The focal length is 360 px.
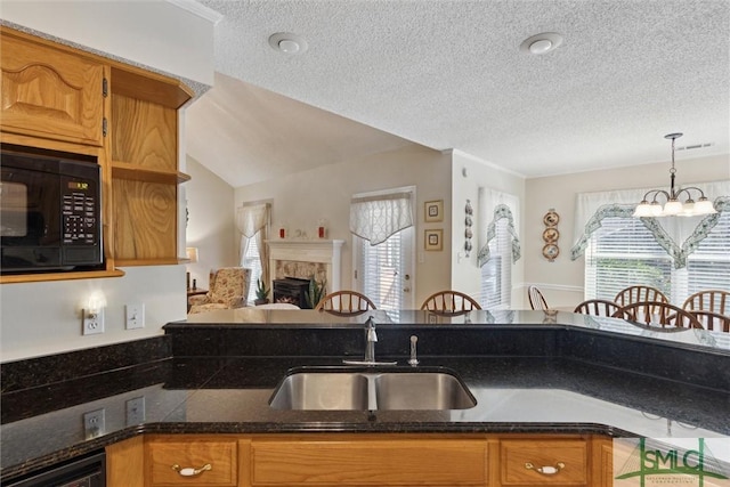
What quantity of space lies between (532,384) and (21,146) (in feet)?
6.67

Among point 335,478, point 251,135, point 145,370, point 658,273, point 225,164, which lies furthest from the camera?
point 225,164

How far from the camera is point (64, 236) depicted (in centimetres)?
118

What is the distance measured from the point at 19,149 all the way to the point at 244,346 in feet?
3.76

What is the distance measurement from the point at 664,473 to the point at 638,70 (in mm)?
2130

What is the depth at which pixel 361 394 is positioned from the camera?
5.17 ft

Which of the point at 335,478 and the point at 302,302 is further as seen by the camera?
the point at 302,302

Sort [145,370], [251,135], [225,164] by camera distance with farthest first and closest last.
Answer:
1. [225,164]
2. [251,135]
3. [145,370]

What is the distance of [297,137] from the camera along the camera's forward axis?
190 inches

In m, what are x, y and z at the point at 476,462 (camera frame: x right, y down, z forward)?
(0.35, 0.68, 1.11)

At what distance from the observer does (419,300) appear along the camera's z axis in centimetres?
417

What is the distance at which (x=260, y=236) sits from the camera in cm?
658

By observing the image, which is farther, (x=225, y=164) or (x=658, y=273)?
(x=225, y=164)

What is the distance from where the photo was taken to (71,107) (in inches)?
49.2

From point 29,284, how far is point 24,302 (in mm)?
69

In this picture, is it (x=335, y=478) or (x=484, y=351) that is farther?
(x=484, y=351)

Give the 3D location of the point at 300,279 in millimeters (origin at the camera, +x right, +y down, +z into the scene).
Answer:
(-1028, 582, 5676)

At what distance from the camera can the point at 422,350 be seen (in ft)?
5.90

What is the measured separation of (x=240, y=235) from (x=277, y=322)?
5888mm

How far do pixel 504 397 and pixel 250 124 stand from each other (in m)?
4.77

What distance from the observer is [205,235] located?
23.3 ft

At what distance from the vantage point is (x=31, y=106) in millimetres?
1176

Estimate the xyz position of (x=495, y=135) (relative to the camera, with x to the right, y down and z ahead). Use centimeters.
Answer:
(124, -103, 338)
